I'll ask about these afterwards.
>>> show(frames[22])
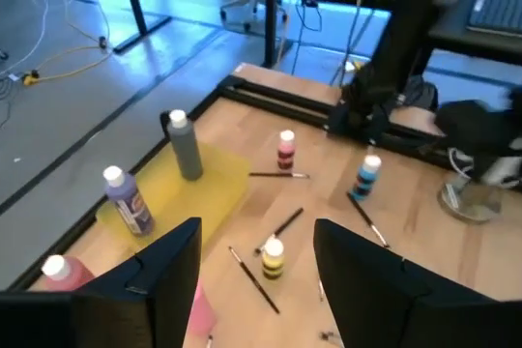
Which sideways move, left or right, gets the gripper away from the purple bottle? right
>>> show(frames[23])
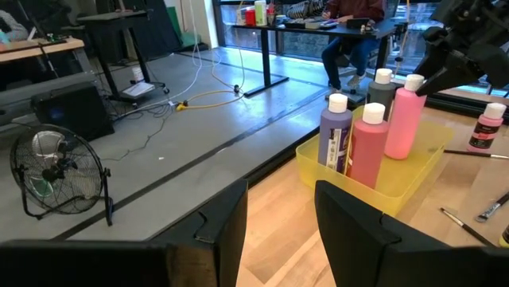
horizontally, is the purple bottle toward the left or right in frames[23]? right
